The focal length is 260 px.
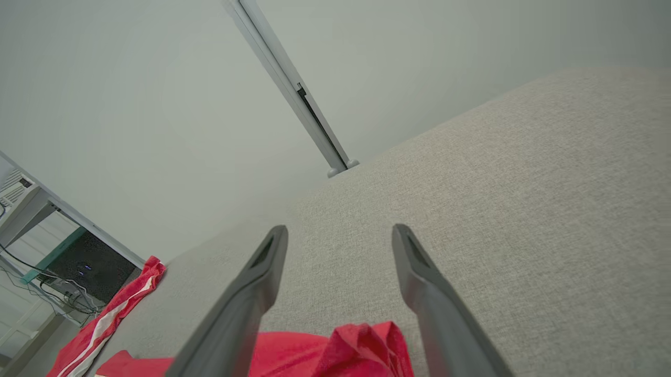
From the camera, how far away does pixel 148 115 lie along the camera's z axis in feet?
2.421

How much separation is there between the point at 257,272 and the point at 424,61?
697 millimetres

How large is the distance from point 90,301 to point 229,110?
1716 mm

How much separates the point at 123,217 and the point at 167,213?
0.191 m

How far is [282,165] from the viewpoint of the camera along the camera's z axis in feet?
2.661

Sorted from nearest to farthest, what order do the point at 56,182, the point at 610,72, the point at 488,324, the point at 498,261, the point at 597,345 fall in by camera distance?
1. the point at 597,345
2. the point at 488,324
3. the point at 498,261
4. the point at 610,72
5. the point at 56,182

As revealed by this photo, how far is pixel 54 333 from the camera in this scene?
6.137ft

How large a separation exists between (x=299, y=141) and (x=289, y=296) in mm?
574

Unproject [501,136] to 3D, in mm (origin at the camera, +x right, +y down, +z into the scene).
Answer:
(191, -84, 293)

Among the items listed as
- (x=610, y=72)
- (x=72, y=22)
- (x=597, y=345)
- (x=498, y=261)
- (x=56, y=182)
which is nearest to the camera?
(x=597, y=345)

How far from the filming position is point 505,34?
0.570 meters

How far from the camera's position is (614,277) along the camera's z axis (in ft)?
0.469

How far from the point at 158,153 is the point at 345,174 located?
690 mm

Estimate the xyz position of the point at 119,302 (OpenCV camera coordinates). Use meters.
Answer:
(-0.433, 0.188, 0.506)

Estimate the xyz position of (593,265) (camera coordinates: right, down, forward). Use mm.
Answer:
(160, 35, 154)

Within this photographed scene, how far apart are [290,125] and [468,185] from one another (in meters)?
0.585

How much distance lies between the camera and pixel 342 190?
39.6cm

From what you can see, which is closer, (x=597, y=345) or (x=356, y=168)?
(x=597, y=345)

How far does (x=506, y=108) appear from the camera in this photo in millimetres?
341

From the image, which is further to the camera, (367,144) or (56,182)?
(56,182)

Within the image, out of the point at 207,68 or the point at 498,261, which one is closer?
the point at 498,261

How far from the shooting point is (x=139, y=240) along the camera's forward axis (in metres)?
1.047

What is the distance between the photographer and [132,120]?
0.748m
